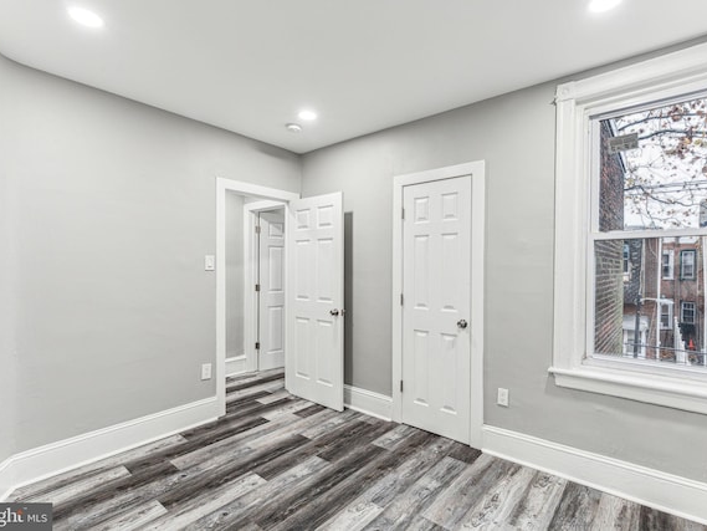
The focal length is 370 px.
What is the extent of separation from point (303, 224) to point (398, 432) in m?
2.03

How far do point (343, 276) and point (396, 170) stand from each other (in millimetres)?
1058

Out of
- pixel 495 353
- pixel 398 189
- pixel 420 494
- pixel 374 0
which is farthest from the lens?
pixel 398 189

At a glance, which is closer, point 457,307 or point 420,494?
point 420,494

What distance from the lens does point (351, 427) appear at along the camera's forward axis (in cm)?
303

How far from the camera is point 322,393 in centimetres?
349

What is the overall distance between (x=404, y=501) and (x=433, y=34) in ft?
8.26

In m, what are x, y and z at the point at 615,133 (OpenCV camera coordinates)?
(1.61, -0.81, 2.22)

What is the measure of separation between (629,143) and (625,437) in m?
1.72

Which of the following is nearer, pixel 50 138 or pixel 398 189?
pixel 50 138

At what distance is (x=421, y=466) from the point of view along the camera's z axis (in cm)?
242

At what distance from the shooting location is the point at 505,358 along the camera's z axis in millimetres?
2521

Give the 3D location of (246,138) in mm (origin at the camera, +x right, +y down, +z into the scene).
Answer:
(-965, -1152, 3402)

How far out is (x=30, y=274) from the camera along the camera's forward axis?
2.28m

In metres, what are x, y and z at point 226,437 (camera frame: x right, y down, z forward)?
(-0.96, 1.31, 2.86)

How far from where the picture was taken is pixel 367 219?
334cm

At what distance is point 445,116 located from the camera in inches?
111

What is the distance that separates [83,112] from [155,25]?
3.31 feet

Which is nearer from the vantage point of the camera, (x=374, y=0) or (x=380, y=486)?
(x=374, y=0)

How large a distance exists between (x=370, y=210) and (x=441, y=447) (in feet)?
6.48

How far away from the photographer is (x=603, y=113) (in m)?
2.23

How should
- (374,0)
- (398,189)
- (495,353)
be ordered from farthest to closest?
(398,189) → (495,353) → (374,0)

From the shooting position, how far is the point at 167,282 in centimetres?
287
